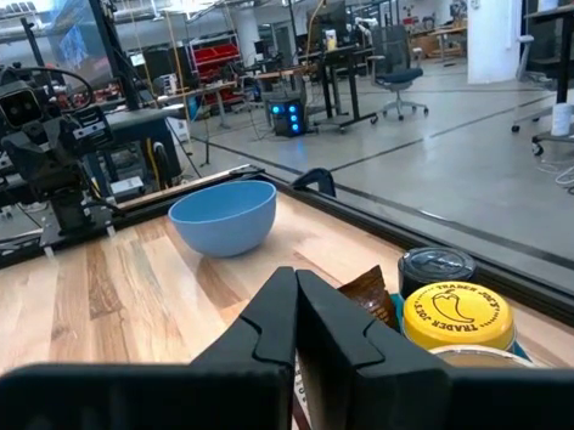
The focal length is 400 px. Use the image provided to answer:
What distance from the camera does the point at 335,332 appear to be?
0.227 feet

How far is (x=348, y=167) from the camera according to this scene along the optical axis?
3866 mm

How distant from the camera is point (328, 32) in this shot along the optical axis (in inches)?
190.95

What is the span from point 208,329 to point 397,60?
5.355 metres

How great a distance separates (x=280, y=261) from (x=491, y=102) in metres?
5.326

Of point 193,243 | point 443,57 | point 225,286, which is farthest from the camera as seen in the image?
point 443,57

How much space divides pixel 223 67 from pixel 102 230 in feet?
16.646

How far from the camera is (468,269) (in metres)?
0.239

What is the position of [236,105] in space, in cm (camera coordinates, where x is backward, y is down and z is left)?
(-596.5, -166.3, 77.1)

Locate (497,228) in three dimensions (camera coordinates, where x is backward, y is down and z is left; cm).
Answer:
(-233.7, 8.0, -119.9)

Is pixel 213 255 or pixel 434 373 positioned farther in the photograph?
pixel 213 255

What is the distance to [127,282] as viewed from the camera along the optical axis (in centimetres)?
52.1

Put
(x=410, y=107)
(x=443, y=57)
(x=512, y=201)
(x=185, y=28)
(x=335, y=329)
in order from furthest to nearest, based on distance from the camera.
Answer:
(x=443, y=57) > (x=410, y=107) > (x=185, y=28) > (x=512, y=201) > (x=335, y=329)

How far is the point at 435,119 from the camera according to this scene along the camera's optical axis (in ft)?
16.371

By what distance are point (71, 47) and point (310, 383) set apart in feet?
4.690

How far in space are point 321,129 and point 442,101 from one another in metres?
1.686

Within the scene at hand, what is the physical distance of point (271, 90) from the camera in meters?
5.692

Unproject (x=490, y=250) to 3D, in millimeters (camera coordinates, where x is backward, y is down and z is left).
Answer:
(-2135, 188, -1059)

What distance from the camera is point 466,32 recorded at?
229.00 inches

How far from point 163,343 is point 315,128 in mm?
5361

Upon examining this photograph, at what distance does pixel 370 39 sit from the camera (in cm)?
508.6

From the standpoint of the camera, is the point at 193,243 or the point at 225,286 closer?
the point at 225,286

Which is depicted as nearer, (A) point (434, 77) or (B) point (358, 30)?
(B) point (358, 30)
